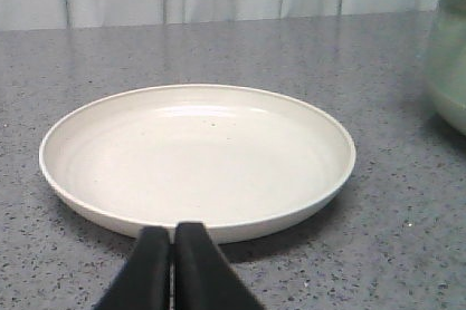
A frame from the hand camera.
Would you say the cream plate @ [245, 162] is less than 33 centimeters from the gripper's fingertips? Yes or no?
Yes.
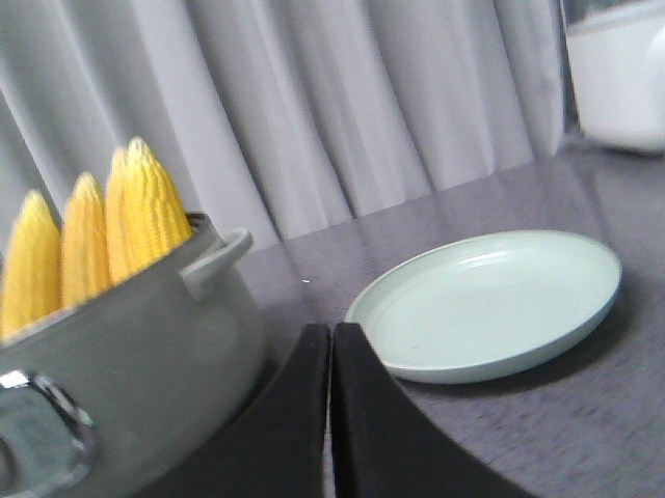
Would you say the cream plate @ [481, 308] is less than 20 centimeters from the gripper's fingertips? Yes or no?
No.
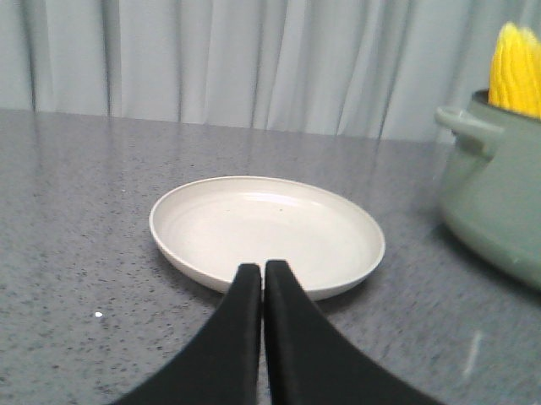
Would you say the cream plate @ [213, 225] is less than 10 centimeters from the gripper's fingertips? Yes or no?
No.
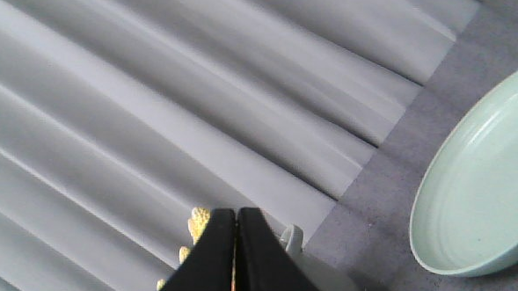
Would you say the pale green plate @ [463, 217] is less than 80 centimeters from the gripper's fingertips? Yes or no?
Yes.
